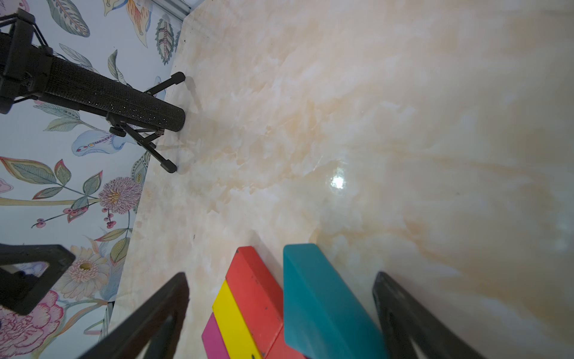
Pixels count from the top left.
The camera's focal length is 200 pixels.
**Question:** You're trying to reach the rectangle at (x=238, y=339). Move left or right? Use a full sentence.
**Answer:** From the hand's current position, the rectangle at (x=238, y=339) is to the left.

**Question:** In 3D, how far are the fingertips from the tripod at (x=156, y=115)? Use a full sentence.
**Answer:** Distance from the claw tips to the tripod at (x=156, y=115) is estimated at 30.5 centimetres.

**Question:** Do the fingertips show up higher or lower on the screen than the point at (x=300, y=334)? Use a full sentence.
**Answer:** The fingertips are higher in the image.

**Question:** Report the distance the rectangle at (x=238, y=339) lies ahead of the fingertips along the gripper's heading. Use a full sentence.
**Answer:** The remaining forward travel before the fingers are even with the rectangle at (x=238, y=339) is 1.3 centimetres.

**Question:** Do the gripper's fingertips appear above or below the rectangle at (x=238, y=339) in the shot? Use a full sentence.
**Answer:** The gripper's fingertips appear above the rectangle at (x=238, y=339) in the shot.

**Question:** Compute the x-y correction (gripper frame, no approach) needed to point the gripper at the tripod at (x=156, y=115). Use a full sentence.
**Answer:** To center the tripod at (x=156, y=115) on the tool axis, the gripper moves 18.8 centimetres to the left and 2.5 centimetres up.

